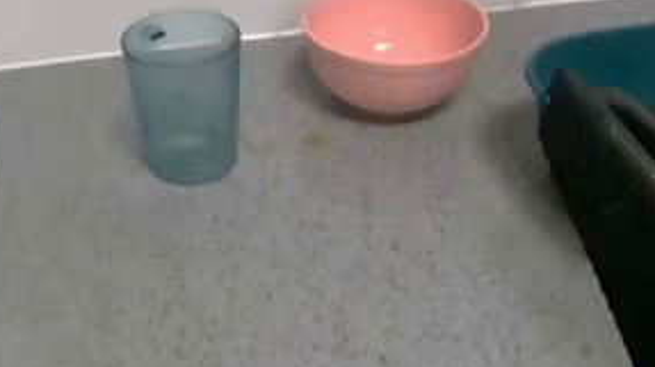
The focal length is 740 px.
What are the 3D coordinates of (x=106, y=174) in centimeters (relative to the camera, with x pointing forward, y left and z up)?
(55.6, 17.2, 0.7)

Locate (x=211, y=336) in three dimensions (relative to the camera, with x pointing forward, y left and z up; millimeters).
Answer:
(437, 70, -90)

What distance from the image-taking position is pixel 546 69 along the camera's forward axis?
54.6cm

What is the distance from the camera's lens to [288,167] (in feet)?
1.864

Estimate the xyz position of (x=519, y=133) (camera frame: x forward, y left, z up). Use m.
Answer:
(0.613, -0.148, 0.041)

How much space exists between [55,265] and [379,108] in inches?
10.86

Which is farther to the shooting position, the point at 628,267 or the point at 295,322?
the point at 295,322

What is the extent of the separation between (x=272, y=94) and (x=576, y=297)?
0.983 feet

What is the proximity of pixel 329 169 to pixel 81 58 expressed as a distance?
299 millimetres

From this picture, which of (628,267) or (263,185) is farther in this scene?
(263,185)

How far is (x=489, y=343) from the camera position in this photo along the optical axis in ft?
1.461

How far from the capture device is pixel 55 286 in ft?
1.516

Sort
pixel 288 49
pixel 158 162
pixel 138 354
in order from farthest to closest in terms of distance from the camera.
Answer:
1. pixel 288 49
2. pixel 158 162
3. pixel 138 354

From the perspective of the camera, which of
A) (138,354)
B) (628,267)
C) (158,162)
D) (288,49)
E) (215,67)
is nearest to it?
(628,267)

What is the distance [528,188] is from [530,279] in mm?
94

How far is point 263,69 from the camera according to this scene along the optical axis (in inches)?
27.04

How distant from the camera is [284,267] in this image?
485 mm

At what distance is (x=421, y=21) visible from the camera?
0.656 metres

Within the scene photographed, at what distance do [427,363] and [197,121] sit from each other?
21.9 centimetres

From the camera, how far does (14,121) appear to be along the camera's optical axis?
0.609 meters

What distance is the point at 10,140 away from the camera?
58.7 centimetres

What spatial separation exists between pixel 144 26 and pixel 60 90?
168mm

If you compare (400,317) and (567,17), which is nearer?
(400,317)
